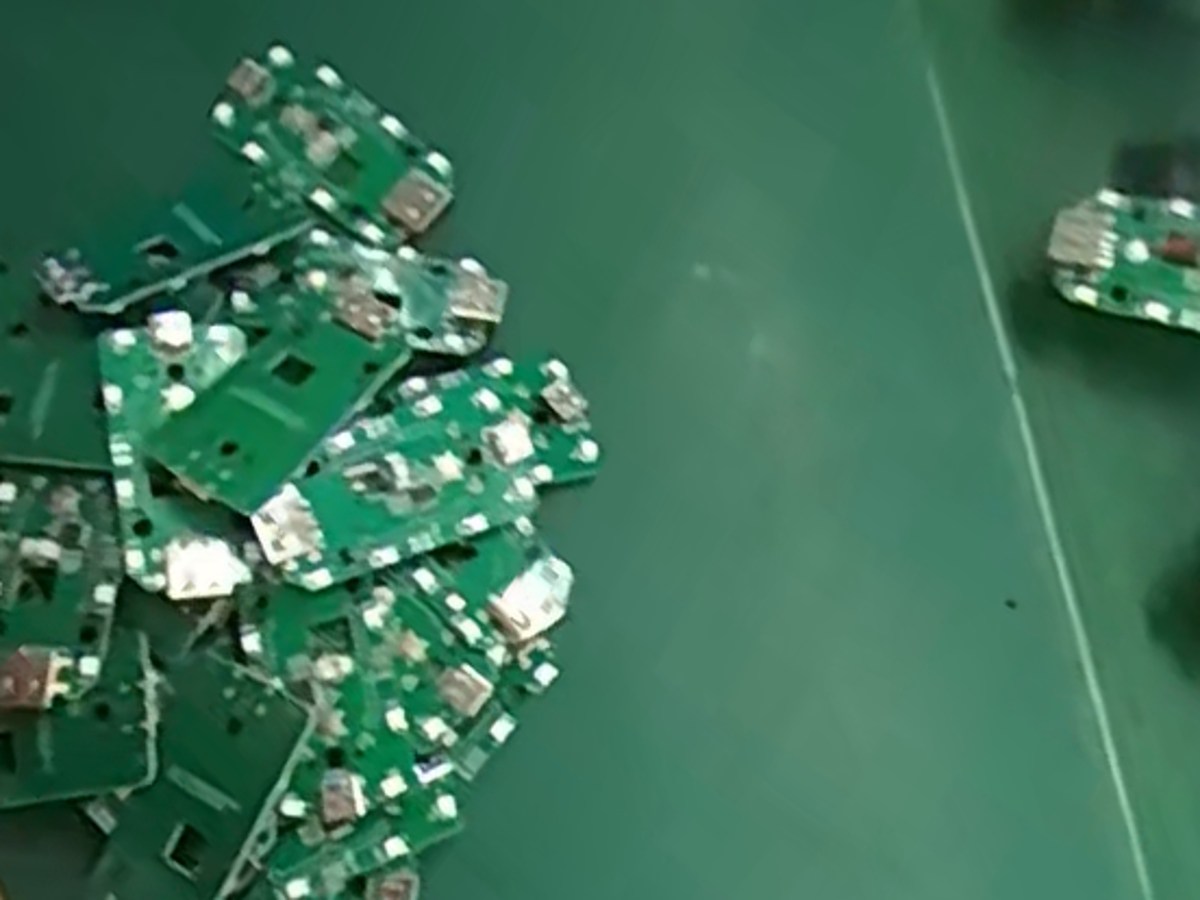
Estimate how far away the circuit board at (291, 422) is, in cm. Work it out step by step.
Edge pixels: (188, 490), (361, 330)
Real size ≈ 5.2 cm
Size in the image = √((361 - 188)² + (490 - 330)²) = 236 px
Focal length ≈ 1400 px
Depth = focal length · real size / size in the image = 1400 · 5.2 / 236 = 30.8 cm
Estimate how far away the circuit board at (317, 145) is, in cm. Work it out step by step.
Edge pixels: (230, 71), (430, 227)
Real size ≈ 6.3 cm
Size in the image = √((430 - 230)² + (227 - 71)²) = 254 px
Depth = focal length · real size / size in the image = 1400 · 6.3 / 254 = 34.7 cm
